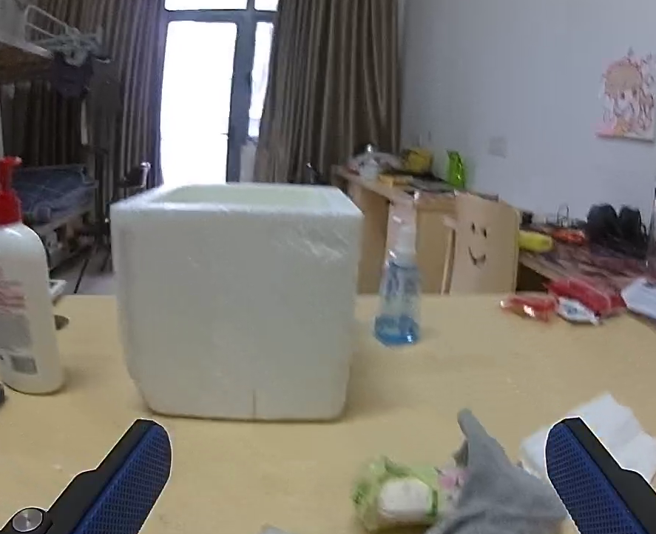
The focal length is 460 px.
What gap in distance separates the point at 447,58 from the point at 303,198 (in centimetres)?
271.7

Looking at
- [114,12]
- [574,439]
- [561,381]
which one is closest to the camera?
[574,439]

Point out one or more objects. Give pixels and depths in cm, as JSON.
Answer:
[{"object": "white foam box", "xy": [239, 300], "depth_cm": 30.5}, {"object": "small green plush", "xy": [398, 496], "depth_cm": 21.3}, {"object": "grey sock", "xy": [491, 529], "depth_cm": 20.1}]

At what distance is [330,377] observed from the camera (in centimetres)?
32.9

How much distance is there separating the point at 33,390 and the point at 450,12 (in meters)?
3.10

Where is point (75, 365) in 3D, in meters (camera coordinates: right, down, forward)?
(-0.245, 0.091, 0.386)

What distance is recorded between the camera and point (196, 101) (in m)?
3.57

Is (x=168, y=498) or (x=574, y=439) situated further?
(x=168, y=498)

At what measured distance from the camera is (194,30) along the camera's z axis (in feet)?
11.16

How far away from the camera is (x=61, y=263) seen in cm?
294.7

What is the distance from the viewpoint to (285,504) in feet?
0.82

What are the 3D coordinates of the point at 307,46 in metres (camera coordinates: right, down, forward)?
(-0.188, -1.788, 3.396)

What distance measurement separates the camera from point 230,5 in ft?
11.12

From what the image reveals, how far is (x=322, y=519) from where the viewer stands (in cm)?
24.1

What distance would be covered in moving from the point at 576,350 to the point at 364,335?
0.861 feet

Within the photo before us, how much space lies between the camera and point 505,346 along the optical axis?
492 mm

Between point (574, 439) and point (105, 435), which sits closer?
point (574, 439)

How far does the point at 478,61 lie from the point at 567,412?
2.43 metres
